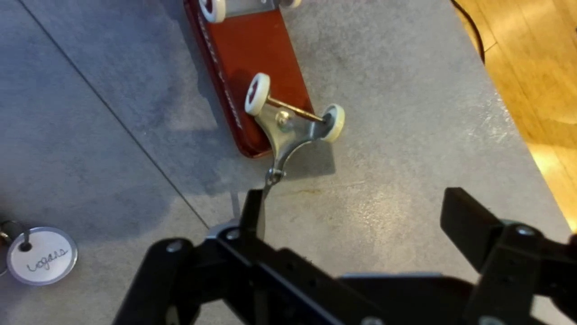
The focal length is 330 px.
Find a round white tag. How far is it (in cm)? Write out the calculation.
Pixel: (38, 265)
Endpoints: (42, 227), (42, 285)
Size in the image = 285 - 227 = 58 px
Physical size ≈ 3.1 cm
Distance from the camera = focal length * physical size / size in the image = 330 * 3.1 / 58 = 17.6 cm
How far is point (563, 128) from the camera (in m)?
1.220
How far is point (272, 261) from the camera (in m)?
0.094
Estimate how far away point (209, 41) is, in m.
0.171
